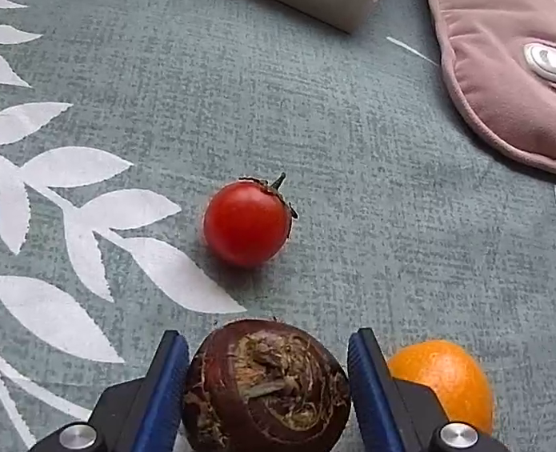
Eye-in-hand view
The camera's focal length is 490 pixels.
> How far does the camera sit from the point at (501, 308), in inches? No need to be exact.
approx. 8 inches
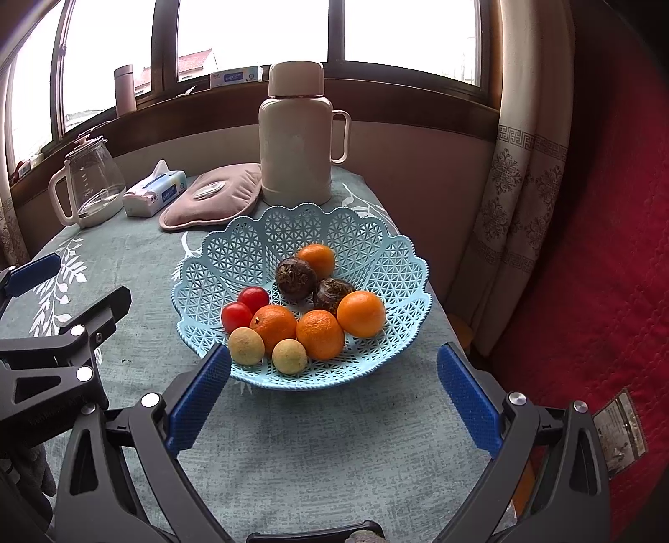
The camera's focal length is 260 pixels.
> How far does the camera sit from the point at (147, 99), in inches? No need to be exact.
approx. 20 inches
